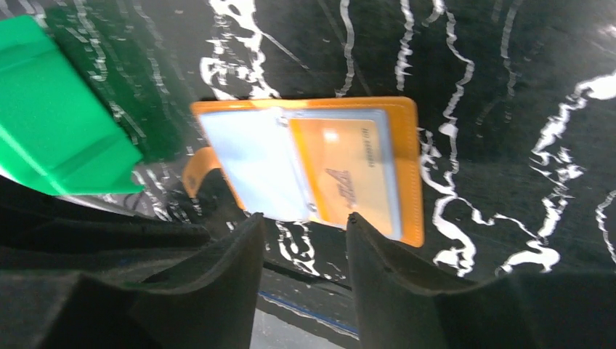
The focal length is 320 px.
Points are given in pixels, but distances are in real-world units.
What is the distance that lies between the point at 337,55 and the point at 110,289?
143mm

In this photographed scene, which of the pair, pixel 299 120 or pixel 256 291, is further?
pixel 299 120

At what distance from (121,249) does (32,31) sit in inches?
9.19

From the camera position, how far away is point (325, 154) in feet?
0.61

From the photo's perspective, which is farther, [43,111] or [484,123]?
[43,111]

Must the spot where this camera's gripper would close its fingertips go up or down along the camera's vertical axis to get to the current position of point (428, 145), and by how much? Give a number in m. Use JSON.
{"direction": "up", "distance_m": 0.036}

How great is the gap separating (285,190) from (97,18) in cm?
18.4

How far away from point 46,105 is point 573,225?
1.229 ft

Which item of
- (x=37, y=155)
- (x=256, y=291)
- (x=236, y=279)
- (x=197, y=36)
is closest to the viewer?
(x=236, y=279)

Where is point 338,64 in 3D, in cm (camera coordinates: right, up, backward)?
(1.5, 5.7, -15.8)

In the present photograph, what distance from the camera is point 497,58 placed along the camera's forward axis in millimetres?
123

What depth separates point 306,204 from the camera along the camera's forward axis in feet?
0.76

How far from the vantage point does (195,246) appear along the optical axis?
187 millimetres

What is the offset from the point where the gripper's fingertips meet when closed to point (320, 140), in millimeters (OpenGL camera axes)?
(9, 40, -33)

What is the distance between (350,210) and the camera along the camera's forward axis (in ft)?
0.69

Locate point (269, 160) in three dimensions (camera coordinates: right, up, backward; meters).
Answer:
(-0.027, 0.012, -0.219)

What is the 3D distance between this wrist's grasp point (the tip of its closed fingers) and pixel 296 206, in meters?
0.09

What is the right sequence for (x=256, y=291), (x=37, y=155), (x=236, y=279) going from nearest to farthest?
(x=236, y=279), (x=256, y=291), (x=37, y=155)

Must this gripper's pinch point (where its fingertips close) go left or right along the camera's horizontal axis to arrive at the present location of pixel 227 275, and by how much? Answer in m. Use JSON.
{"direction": "left", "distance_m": 0.019}

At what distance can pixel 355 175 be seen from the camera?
0.610 feet

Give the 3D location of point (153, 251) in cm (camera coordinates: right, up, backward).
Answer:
(-8.0, -3.8, -16.2)

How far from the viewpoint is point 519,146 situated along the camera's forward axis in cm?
14.0

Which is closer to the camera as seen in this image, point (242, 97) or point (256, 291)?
point (256, 291)

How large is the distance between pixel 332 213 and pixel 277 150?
5.8cm

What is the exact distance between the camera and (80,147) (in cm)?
27.5

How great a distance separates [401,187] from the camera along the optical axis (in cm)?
17.8
